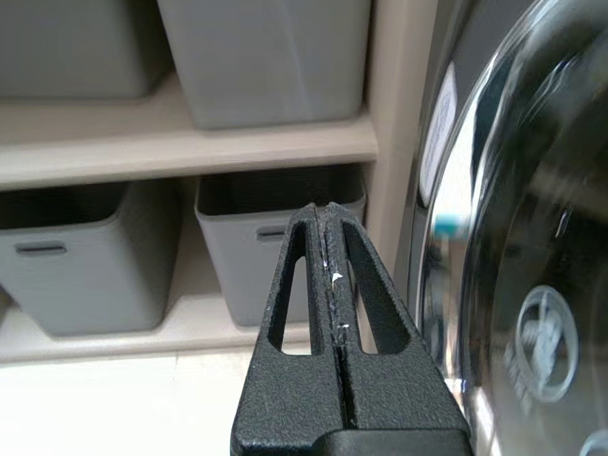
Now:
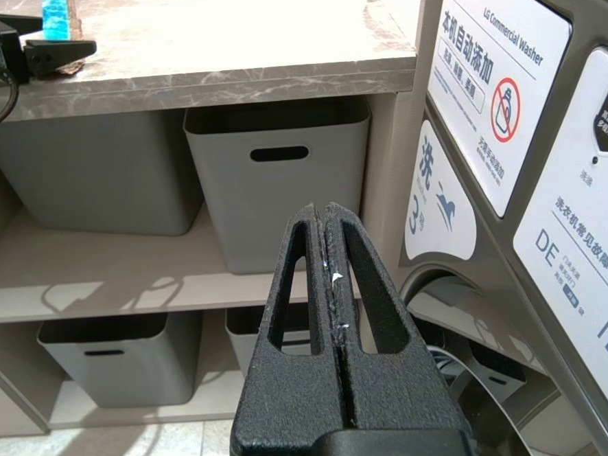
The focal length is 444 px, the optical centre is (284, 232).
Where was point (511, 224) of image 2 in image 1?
out of view
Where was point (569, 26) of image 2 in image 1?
out of view
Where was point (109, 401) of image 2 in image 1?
[57, 323]
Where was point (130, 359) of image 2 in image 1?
[77, 260]
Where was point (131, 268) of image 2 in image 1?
[74, 133]
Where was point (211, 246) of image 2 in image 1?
[180, 110]
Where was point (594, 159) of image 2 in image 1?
out of view
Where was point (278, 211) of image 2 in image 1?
[263, 17]
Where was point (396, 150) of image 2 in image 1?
out of view
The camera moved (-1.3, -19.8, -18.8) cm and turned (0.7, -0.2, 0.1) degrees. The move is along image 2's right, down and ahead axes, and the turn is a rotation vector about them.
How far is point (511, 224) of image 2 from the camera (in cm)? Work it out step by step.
Same point in image 1: out of view, so can't triangulate
Depth by eye: about 23.5 cm
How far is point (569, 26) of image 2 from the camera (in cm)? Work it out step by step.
Same point in image 1: out of view, so can't triangulate
Depth by eye: about 17.7 cm
